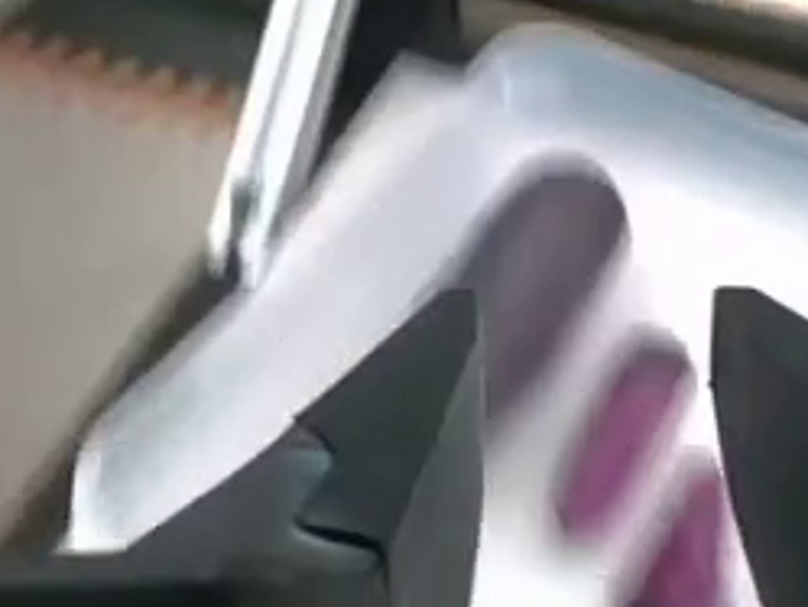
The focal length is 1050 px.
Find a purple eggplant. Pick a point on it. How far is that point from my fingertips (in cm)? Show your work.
Where the fingertips would meet: at (594, 330), depth ≈ 10.9 cm
Purple eggplant: at (644, 394), depth ≈ 28.2 cm
Ahead = object depth - fingertip depth = 28.2 - 10.9 = 17.3 cm
Right of the fingertips ≈ 3.0 cm
Down from the fingertips ≈ 4.7 cm
Distance = √(ahead² + right² + down²) = √(17.3² + 3.0² + 4.7²) = 18.2 cm
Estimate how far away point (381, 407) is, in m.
0.08
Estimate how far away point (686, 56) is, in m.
0.40
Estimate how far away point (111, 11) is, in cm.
40.0
